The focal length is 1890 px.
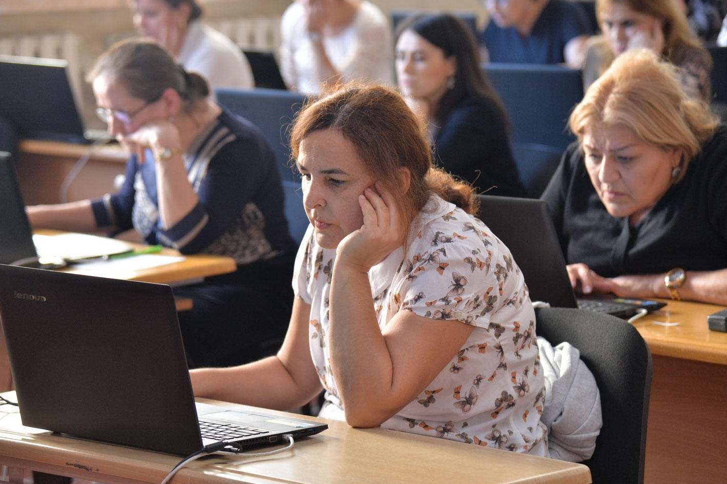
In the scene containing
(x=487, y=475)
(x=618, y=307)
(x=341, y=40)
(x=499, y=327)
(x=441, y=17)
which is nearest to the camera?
(x=487, y=475)

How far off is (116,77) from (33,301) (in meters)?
2.51

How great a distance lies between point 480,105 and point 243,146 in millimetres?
1121

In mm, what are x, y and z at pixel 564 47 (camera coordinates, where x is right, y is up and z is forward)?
(972, 938, 9109)

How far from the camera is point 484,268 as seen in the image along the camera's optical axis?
2.67 metres

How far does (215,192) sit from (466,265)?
2285mm

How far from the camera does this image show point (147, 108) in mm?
4909

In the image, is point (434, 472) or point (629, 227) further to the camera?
point (629, 227)

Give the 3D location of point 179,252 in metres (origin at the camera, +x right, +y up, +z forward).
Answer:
(-0.47, -0.03, 4.80)

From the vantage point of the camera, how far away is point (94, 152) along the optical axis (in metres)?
6.88

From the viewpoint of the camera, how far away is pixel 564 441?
2.86 m

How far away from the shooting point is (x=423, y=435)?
2.56 meters

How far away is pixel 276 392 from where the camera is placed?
3131mm

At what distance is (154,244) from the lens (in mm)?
5233

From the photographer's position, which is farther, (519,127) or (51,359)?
(519,127)

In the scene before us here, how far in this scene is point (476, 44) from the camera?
6.12m

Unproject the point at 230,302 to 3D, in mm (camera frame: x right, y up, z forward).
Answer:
(-346, -157, 4918)

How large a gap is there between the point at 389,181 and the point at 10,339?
0.59 metres

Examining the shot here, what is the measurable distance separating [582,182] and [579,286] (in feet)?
1.39

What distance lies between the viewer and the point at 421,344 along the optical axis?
8.42 feet

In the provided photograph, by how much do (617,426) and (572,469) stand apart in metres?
0.55

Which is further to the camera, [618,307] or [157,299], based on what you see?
[618,307]

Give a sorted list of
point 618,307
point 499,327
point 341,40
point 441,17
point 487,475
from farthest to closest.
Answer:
point 341,40, point 441,17, point 618,307, point 499,327, point 487,475
